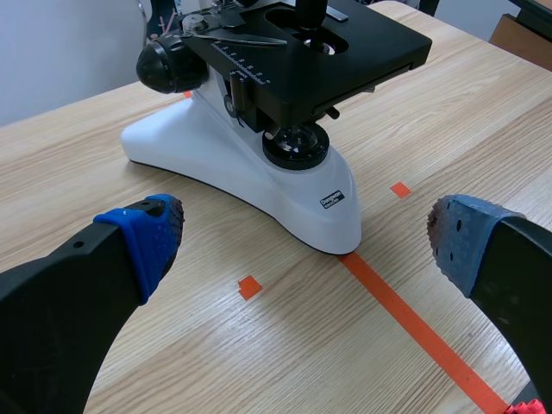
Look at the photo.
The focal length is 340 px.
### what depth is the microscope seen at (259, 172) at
33.4 cm

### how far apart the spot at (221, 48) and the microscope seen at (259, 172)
12.6 cm

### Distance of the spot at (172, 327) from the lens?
30.1 cm

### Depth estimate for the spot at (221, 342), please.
29.4 cm

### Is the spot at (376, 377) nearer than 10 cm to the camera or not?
no

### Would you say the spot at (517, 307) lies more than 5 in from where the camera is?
no

